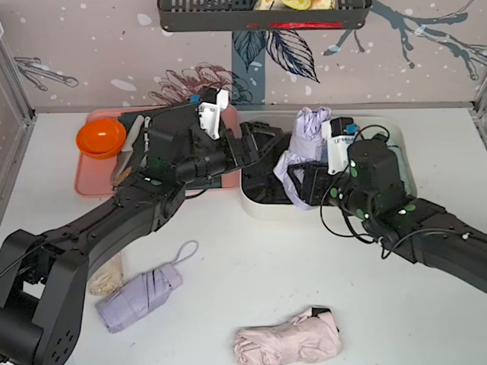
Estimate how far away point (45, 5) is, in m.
1.07
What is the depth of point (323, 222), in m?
0.76
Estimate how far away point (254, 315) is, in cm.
89.2
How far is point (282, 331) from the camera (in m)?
0.82
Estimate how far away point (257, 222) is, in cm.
100.7
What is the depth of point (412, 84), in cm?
123.8
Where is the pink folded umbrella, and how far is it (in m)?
(315, 334), 0.814 m
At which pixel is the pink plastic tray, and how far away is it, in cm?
(96, 113), 120.9 cm
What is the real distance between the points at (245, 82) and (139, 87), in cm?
27.4
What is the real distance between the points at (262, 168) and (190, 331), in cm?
34.2
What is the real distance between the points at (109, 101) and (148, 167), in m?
0.59
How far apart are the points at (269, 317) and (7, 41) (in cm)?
85.3
